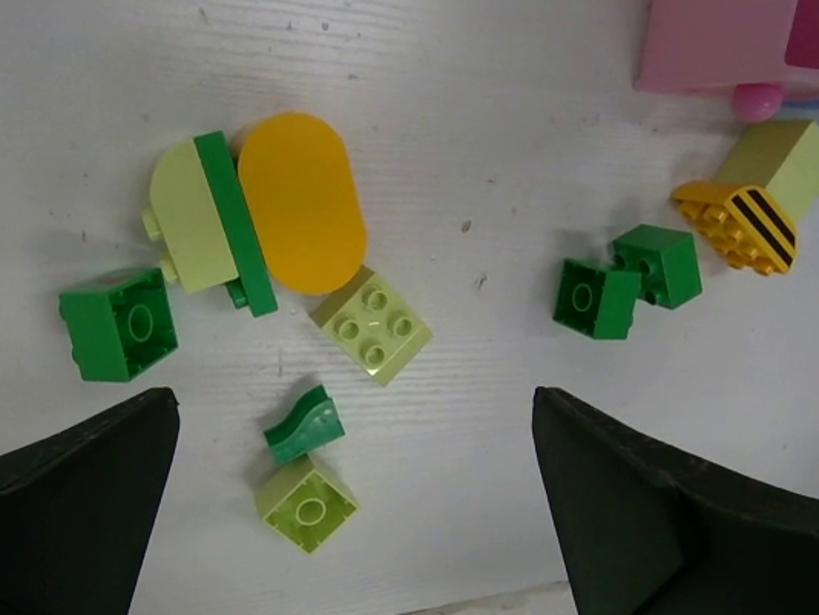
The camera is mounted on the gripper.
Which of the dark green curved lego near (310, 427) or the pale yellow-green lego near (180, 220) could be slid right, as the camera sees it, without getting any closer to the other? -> The dark green curved lego
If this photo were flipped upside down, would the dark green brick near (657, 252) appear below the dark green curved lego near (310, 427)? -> Yes
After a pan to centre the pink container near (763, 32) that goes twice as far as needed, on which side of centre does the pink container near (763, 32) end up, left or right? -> Left
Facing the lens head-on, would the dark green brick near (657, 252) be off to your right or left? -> Left
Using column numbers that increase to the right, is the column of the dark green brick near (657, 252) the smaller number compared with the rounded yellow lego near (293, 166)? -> No
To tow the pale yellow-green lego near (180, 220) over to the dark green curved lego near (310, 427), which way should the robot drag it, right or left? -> Right
